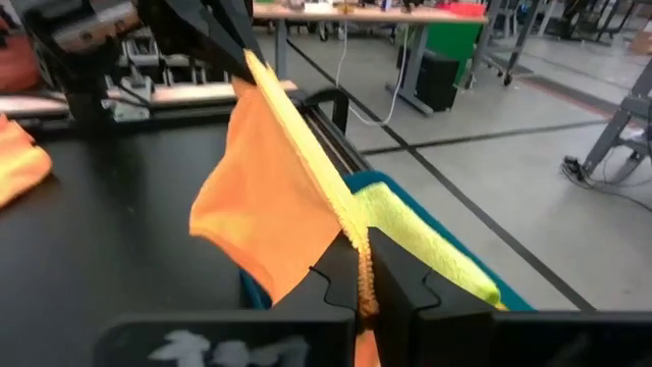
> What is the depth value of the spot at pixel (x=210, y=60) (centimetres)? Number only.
20.1
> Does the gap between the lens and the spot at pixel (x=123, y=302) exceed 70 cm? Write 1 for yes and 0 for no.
0
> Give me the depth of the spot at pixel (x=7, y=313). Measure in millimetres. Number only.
265
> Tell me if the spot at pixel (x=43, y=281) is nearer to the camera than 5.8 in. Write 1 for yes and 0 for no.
0
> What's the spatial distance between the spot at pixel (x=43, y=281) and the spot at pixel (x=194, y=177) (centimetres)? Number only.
18.2
